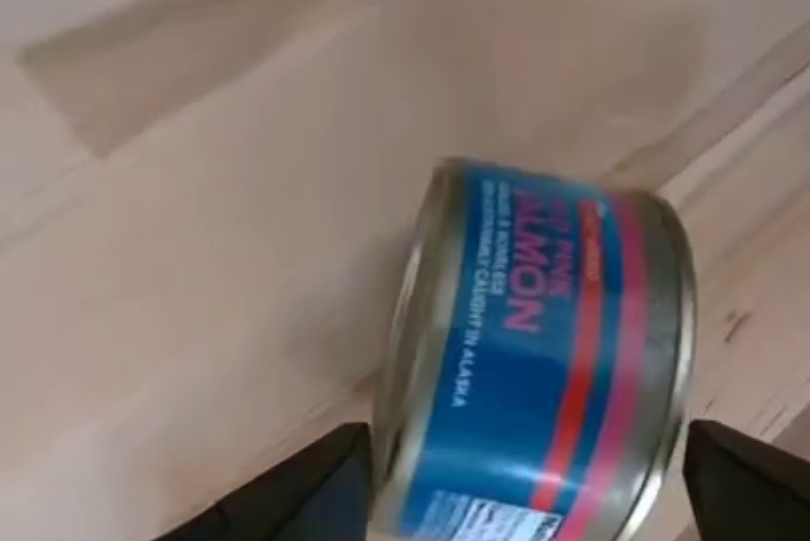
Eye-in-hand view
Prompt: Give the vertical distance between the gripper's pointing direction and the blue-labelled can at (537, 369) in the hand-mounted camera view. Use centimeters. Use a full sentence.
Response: In the tool frame, the up-or-down offset from the tool line to the blue-labelled can at (537, 369) is 1.2 cm up.

